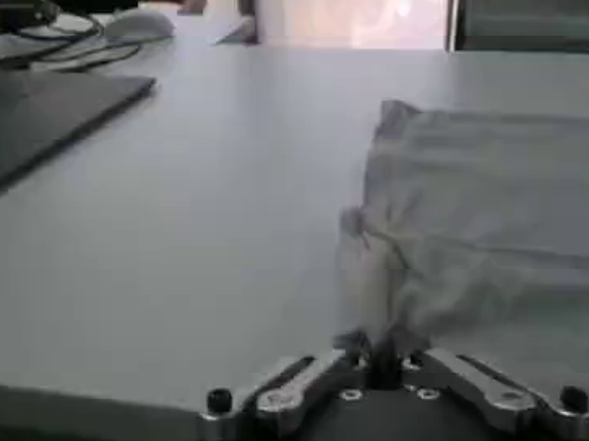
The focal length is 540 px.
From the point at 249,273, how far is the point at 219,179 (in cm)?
12.0

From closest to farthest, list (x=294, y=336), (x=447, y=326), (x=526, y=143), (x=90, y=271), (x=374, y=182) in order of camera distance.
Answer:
(x=447, y=326) < (x=294, y=336) < (x=90, y=271) < (x=374, y=182) < (x=526, y=143)

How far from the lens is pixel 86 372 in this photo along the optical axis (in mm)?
246

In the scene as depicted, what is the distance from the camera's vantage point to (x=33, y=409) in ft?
0.81

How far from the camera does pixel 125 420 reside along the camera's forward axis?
0.24m

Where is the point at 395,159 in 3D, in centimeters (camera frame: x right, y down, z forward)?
(7.5, -4.5, 39.1)

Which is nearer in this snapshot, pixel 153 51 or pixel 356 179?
pixel 356 179

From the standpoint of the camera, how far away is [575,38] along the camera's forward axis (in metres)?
1.08

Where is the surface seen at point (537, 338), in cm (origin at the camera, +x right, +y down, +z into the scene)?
(10.5, 5.1, 22.3)

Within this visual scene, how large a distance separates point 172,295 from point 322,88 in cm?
34.3

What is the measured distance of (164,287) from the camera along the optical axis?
0.29 m

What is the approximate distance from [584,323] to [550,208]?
0.12 metres

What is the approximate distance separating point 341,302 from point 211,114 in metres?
0.30

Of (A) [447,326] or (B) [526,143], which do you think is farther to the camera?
(B) [526,143]

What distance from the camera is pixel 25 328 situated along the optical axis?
274 millimetres

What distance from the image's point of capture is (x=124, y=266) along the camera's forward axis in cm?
31.3

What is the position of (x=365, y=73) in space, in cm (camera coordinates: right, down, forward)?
(8.2, -16.7, 60.1)

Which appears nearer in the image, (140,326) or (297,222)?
(140,326)

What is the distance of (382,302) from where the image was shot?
0.24m

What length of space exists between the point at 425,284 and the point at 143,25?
69.8 centimetres

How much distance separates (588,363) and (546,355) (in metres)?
0.02

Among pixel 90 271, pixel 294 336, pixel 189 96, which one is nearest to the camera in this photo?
pixel 294 336

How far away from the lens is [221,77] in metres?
0.62
